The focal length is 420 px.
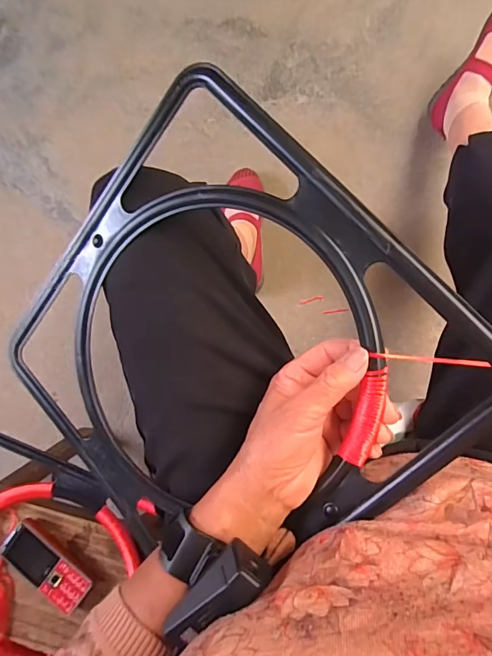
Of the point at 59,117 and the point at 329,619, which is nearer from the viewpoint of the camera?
the point at 329,619

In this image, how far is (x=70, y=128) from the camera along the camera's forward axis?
1.027 m

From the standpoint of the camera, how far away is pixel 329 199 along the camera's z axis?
0.288 meters

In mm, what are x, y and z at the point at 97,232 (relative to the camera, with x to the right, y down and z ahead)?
(-123, -79, 371)

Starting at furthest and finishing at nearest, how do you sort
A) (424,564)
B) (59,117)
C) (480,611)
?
(59,117) > (424,564) > (480,611)

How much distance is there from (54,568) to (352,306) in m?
0.528

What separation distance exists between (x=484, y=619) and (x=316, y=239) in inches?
9.24

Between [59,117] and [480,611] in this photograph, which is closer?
[480,611]

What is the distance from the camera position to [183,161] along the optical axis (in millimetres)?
933

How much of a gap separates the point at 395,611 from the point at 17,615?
1.946 feet

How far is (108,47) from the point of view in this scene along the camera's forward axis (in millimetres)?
1011

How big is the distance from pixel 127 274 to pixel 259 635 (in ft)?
0.906

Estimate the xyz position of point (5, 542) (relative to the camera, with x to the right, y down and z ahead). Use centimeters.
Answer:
(-32.1, 29.0, 58.0)

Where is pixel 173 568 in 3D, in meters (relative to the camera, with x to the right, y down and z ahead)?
(-0.049, 0.166, 0.286)

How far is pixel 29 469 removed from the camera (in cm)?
71.4

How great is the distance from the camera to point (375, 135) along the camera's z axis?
0.851 meters

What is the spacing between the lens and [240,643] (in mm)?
202

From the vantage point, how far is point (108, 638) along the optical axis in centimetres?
28.3

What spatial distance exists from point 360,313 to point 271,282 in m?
0.583

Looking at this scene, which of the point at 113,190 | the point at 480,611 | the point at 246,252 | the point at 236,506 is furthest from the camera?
the point at 246,252

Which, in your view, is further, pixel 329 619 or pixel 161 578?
pixel 161 578

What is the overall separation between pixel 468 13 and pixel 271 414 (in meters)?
0.971

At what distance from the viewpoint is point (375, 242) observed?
0.277 m
